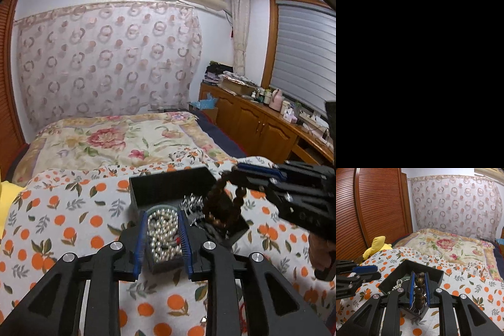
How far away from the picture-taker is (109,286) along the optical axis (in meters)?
0.05

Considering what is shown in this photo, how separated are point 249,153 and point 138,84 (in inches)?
60.36

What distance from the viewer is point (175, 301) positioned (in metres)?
0.14

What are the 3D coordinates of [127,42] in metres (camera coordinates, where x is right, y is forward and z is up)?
(-0.445, 1.383, 1.468)

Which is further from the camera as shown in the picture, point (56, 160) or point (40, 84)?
point (40, 84)

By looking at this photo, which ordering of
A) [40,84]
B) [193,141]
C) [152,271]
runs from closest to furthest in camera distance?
[152,271], [193,141], [40,84]

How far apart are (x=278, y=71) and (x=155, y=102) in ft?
5.51

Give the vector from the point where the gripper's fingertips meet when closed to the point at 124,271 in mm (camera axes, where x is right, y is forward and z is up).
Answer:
(-16, -66, -8)

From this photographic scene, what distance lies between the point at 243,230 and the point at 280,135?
1.38m

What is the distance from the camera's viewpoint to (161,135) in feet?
3.51

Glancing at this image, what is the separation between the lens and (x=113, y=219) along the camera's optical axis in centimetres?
22.7

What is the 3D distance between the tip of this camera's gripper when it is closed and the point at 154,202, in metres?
0.13

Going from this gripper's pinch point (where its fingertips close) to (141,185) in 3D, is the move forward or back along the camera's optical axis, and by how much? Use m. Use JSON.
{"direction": "forward", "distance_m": 0.104}

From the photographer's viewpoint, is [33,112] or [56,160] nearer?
[56,160]

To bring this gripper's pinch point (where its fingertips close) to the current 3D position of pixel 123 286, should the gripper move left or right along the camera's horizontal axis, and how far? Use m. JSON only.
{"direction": "left", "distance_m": 0.049}

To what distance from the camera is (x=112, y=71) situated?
1.55 m

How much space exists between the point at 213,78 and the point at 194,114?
92.2 centimetres

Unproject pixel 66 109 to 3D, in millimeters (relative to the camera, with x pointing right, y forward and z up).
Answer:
(-1239, 1566, 738)

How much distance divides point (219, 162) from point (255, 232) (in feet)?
0.65

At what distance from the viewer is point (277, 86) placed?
1.39 meters

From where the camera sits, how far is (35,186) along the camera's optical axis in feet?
1.08

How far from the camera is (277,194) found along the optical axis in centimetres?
10.4

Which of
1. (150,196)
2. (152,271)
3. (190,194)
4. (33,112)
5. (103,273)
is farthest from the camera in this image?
(33,112)

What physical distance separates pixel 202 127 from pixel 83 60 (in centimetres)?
152.8

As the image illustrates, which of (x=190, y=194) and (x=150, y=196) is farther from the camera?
(x=190, y=194)

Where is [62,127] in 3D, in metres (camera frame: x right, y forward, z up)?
(-0.796, 0.981, 0.321)

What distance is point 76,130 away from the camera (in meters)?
1.01
